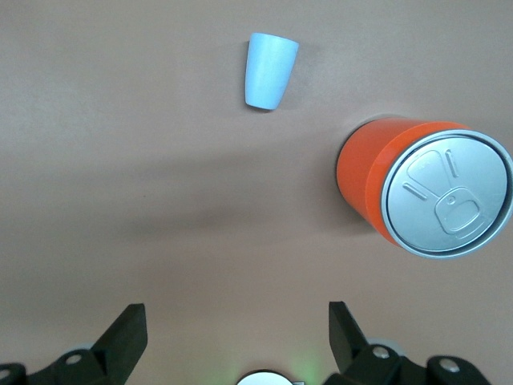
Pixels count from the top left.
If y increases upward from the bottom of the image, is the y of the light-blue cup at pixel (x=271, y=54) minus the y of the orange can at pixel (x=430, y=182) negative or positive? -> positive
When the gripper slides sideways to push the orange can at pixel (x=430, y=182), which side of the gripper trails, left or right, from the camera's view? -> left
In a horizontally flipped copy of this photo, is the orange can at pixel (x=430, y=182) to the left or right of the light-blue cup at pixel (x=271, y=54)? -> left
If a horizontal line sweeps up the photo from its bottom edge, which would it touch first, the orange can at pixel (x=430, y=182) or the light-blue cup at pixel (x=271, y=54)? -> the orange can
